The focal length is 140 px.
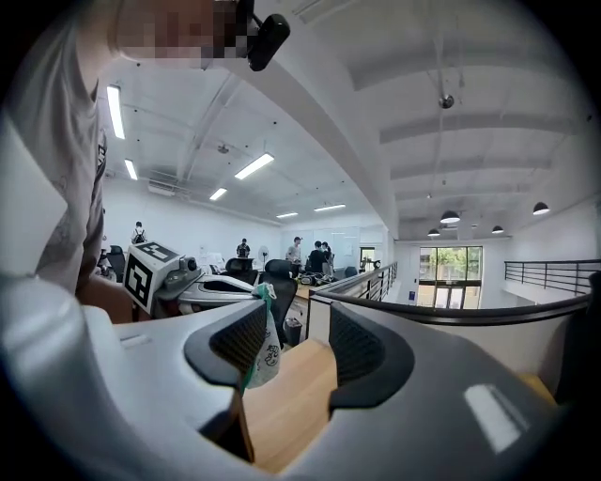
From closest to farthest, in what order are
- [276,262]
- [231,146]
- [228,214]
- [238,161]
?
[276,262] → [231,146] → [238,161] → [228,214]

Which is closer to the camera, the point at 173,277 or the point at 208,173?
the point at 173,277

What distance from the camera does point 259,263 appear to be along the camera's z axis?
6703 millimetres

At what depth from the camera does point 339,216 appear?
582.3cm

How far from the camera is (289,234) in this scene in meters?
6.86

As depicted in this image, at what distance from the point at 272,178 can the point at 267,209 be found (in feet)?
8.28

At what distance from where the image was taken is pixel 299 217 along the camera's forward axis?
267.98 inches

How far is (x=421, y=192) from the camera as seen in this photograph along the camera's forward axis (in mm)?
3953

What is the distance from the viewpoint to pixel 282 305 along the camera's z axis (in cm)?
122.6

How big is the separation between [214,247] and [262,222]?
2592 mm

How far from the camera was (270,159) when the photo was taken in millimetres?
2289

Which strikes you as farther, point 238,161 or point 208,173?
point 208,173

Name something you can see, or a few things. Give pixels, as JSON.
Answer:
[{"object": "pouch", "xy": [267, 349]}]

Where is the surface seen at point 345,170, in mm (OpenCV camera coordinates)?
(502, -731, 1446)

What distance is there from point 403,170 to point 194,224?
24.198ft

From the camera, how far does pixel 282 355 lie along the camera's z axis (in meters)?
0.57

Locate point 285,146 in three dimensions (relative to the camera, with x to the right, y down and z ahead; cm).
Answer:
(-32.6, -217.1, 306.3)

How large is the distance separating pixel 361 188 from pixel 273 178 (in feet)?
11.71
